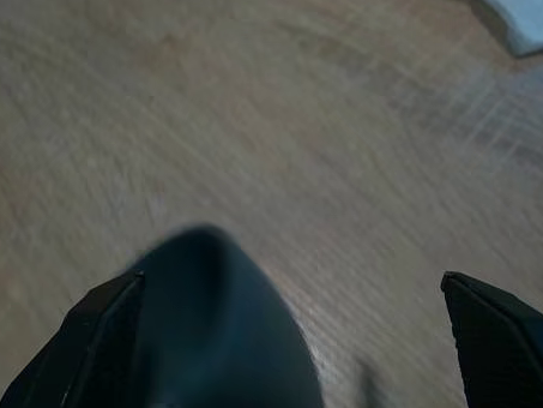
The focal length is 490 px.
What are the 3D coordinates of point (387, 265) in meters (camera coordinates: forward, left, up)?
(0.197, -0.047, -0.025)

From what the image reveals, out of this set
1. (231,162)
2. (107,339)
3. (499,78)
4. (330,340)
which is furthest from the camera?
(499,78)

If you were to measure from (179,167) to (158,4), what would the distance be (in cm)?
10.0

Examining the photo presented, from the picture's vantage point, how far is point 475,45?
24.8cm

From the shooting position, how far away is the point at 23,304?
186 millimetres

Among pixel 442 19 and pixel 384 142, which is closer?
pixel 384 142

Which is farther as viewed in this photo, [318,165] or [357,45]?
[357,45]

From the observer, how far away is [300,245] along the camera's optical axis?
200 mm

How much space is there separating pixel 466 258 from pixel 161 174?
13.4cm

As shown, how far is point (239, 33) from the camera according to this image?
0.248m

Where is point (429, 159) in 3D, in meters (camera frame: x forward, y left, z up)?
(0.219, -0.070, 0.020)

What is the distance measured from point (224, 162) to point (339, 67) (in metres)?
0.076

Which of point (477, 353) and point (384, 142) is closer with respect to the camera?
point (477, 353)

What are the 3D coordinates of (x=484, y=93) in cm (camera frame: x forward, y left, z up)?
(23.5, -10.1, 5.2)

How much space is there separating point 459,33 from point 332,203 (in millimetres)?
118

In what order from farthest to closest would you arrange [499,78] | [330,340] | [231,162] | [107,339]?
[499,78], [231,162], [330,340], [107,339]

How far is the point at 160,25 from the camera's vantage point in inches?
9.81

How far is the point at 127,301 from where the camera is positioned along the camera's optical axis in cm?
9.2

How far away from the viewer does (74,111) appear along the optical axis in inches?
8.87

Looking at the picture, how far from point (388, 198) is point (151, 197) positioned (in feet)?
0.337

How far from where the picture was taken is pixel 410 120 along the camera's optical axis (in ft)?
0.747

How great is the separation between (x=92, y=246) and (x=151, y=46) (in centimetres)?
10.9

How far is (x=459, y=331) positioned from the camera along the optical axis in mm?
102
